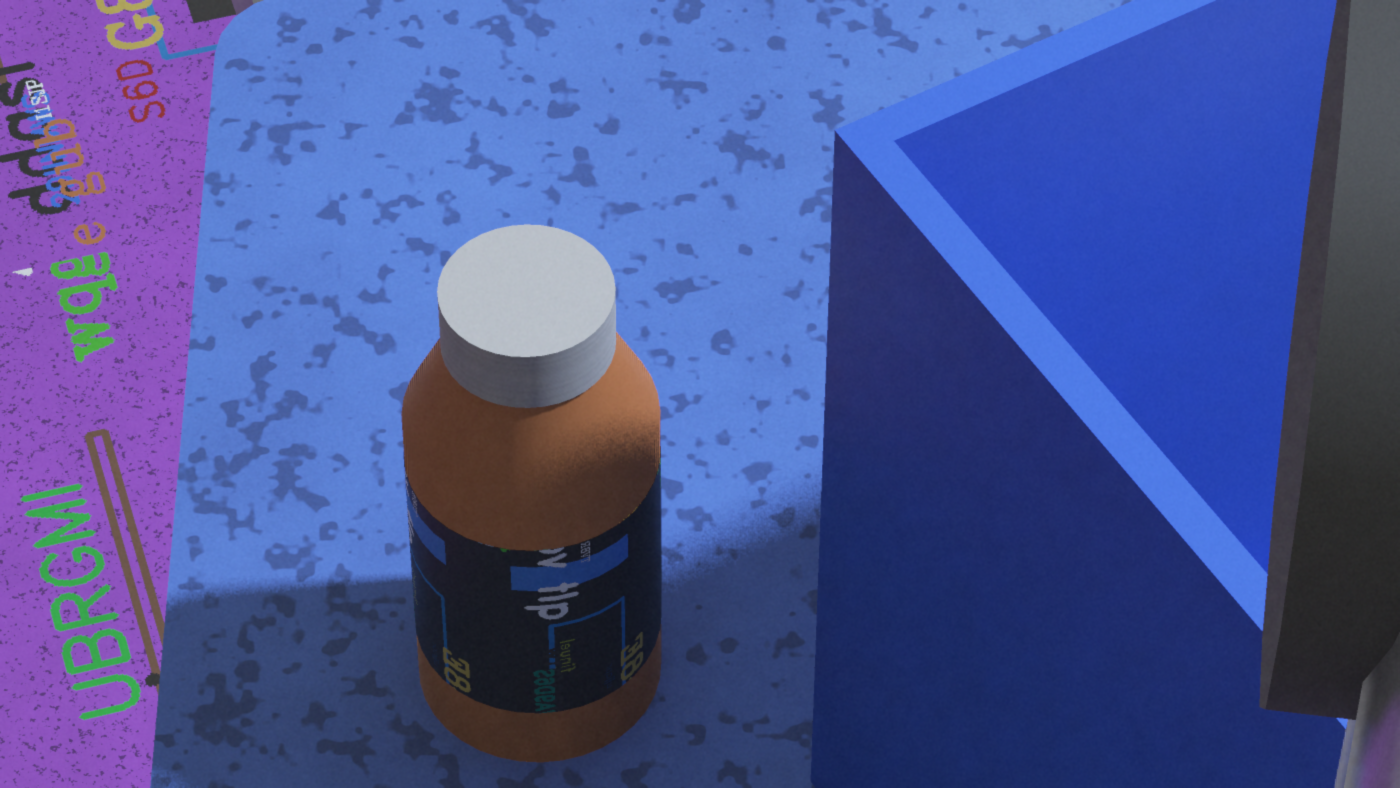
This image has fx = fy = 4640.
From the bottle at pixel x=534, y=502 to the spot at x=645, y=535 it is 3.1 cm.
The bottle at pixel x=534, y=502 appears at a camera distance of 79.0 cm.
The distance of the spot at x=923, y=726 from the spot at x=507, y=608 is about 7.9 cm.
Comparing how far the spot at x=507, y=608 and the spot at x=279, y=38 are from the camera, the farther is the spot at x=279, y=38.
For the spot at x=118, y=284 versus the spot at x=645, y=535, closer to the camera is the spot at x=645, y=535.
